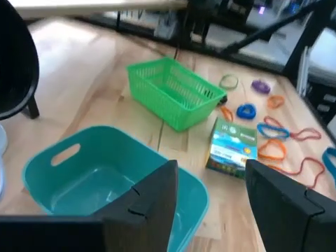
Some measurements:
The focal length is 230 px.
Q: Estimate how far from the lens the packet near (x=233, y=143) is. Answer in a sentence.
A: The range from the camera to the packet near (x=233, y=143) is 34.3 cm.
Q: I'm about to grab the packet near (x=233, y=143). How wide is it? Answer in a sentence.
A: Measured across, the packet near (x=233, y=143) comes to 7.2 cm.
